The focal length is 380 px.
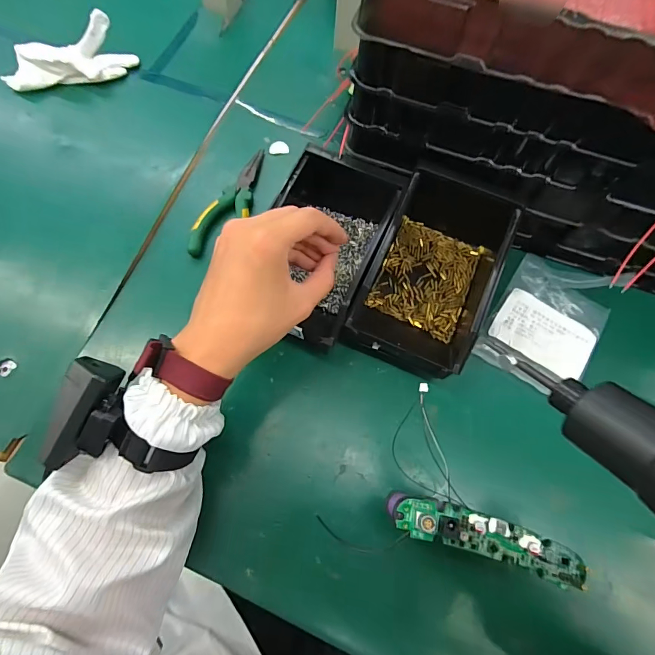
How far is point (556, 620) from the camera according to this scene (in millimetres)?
318

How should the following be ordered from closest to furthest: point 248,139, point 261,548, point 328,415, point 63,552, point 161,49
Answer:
1. point 63,552
2. point 261,548
3. point 328,415
4. point 248,139
5. point 161,49

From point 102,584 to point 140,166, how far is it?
1.383 ft

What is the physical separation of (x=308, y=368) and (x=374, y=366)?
0.064m

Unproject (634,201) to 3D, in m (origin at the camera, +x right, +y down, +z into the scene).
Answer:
(0.260, -0.107, 0.331)

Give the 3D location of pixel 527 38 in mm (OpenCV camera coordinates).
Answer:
(135, -195, 259)

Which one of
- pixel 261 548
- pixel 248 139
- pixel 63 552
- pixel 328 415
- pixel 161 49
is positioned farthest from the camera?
pixel 161 49

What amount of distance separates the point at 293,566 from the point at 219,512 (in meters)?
0.074

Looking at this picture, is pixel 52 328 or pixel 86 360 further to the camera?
pixel 52 328

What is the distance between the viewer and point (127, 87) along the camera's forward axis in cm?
48.9

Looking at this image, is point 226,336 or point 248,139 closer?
point 226,336

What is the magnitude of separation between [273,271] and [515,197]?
0.251 metres

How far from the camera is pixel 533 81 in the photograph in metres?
0.274

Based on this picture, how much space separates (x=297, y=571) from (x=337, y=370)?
0.554 feet

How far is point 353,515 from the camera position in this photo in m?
0.328

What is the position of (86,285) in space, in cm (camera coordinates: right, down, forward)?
(-25.8, -4.5, 40.0)

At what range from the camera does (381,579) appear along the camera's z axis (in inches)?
12.58

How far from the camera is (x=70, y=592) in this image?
23.1 centimetres

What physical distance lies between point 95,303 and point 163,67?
0.347 m

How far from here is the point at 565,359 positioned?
371 mm

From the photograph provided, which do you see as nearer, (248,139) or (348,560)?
(348,560)

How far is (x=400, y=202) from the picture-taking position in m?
0.351

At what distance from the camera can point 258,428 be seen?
13.77 inches
